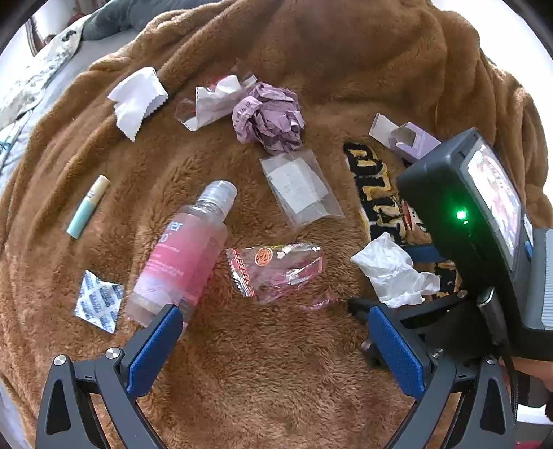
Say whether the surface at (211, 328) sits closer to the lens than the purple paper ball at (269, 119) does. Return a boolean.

true

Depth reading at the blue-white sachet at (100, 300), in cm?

13.5 centimetres

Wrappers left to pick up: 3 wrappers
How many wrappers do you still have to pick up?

I still have 3 wrappers to pick up.

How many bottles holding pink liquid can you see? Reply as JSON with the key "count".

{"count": 1}

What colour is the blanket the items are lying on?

Brown

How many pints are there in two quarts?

There are four pints in two quarts.

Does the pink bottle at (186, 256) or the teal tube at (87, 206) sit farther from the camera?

the teal tube

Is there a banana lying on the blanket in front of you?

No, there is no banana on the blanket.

